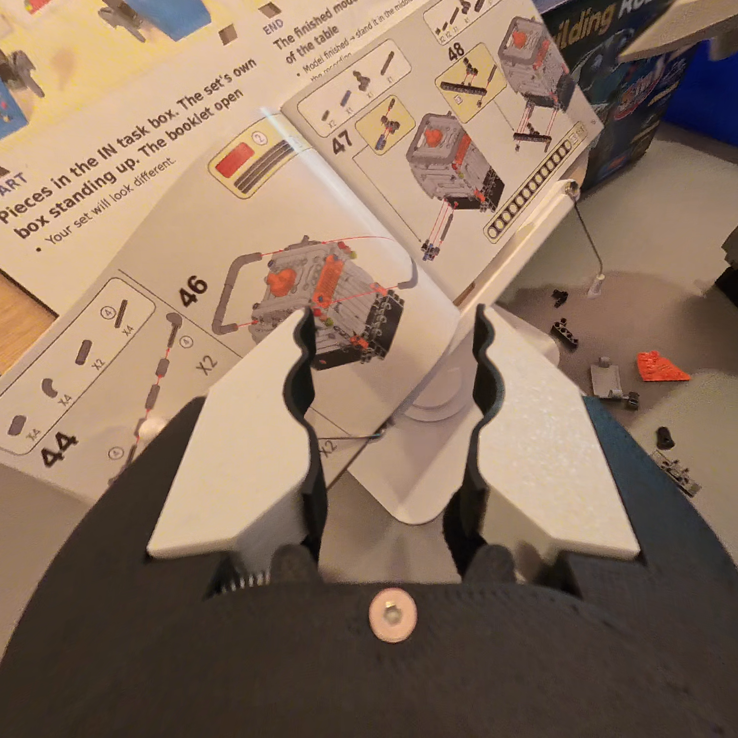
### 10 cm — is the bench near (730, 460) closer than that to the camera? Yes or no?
no

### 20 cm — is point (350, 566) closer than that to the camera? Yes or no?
no

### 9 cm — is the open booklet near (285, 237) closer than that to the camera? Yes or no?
no

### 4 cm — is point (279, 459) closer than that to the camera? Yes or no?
no

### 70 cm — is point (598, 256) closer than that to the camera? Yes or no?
yes

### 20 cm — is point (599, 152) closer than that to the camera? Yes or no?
no

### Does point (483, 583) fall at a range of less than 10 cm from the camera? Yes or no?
yes

